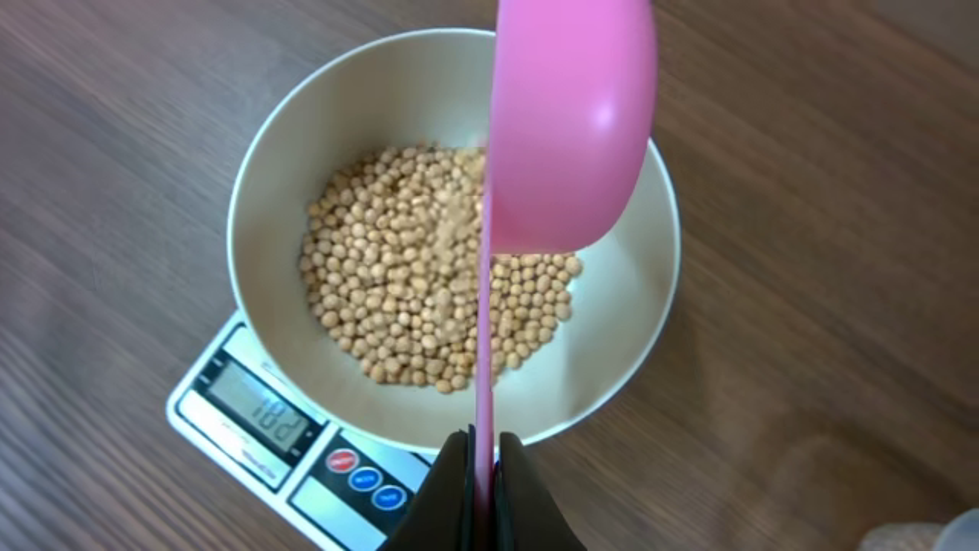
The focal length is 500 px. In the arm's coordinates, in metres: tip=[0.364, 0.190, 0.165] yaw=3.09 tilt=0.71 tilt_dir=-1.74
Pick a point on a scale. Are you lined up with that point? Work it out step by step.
Scale: at (269, 406)
Where the gripper would land, going straight down: (452, 431)
Error right in the image ≈ -0.092 m
Error up in the image ≈ 0.012 m
Image right, in the arm's axes = (cos(yaw), sin(yaw)) = (cos(3.09), sin(3.09)) = (-0.999, 0.052)
Image up, in the arm's axes = (-sin(yaw), cos(yaw)) = (-0.052, -0.999)
Move = error right * image right + error up * image up = -0.092 * (-0.999, 0.052) + 0.012 * (-0.052, -0.999) = (0.091, -0.017) m
New position = tip + move = (0.364, 0.190) + (0.091, -0.017) = (0.455, 0.173) m
Distance to move = sqrt(0.091^2 + (-0.017)^2) = 0.093 m
Lined up (within 0.02 m)? 0.093 >= 0.02, so no
